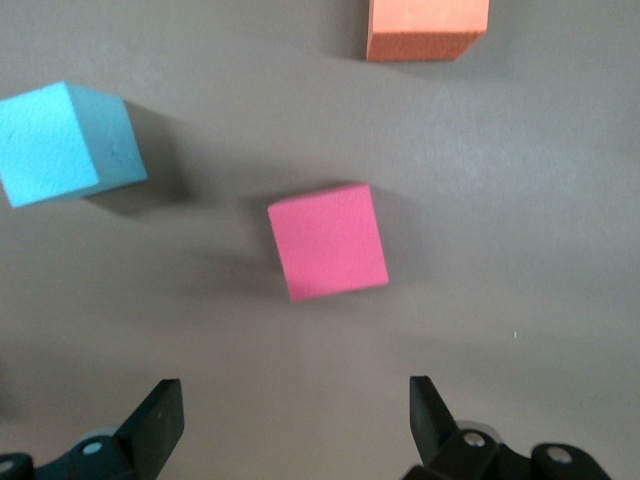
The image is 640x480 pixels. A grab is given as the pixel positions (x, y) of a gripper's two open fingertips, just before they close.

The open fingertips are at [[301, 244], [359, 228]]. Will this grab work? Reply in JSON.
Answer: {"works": false, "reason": "too_narrow"}

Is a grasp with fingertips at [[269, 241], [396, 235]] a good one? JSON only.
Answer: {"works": true}

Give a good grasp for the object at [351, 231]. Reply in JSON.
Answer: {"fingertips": [[269, 250], [392, 222]]}

